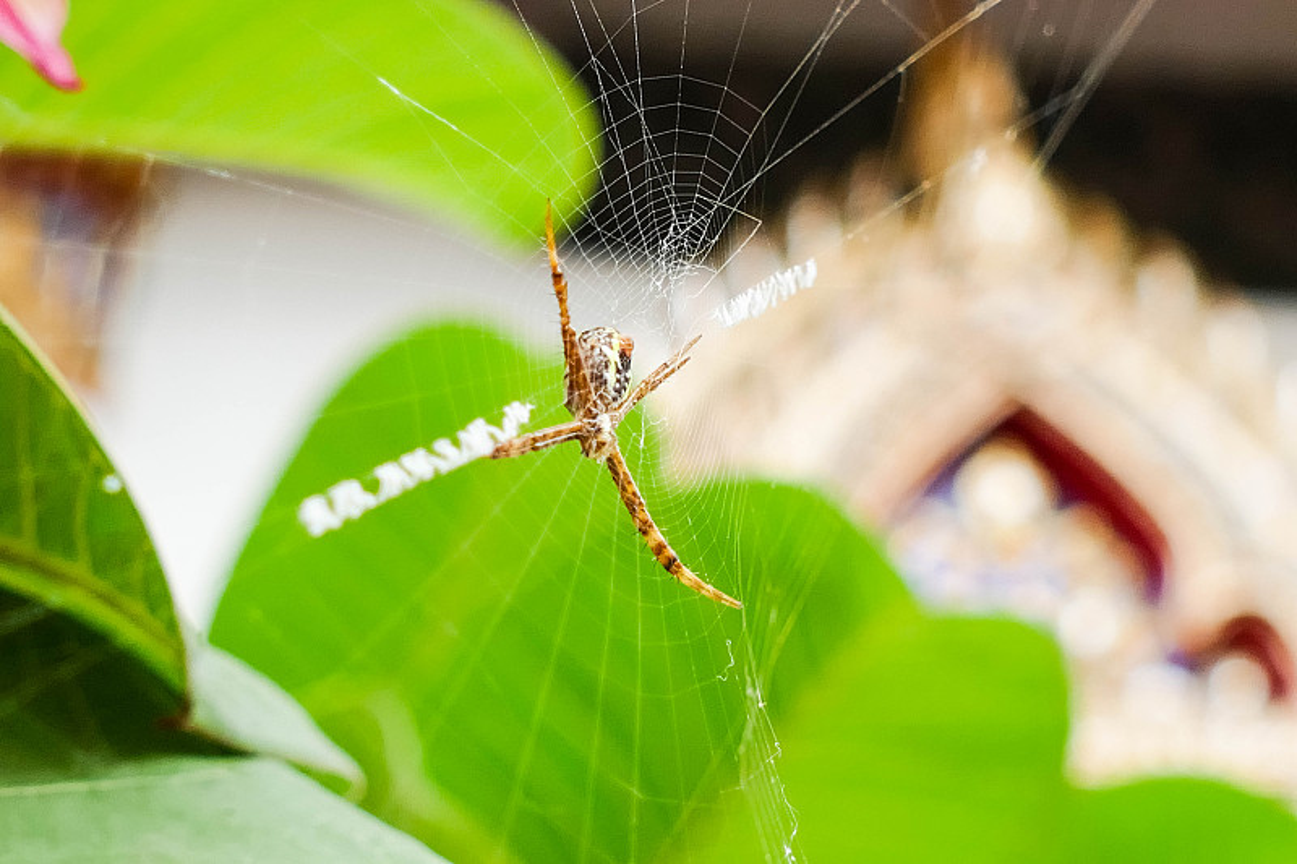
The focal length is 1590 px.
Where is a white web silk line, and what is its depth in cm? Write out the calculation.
Location: (407, 472)
Edge pixels: (302, 524), (534, 407)
Size in pixels = √((534 − 302)² + (524 − 407)²) = 260 px
True size ≈ 2.6 cm
Depth = focal length × true size / size in pixels = 1590 × 2.6 / 260 = 15.9 cm
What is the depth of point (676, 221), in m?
0.215
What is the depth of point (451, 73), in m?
0.140
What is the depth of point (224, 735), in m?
0.105
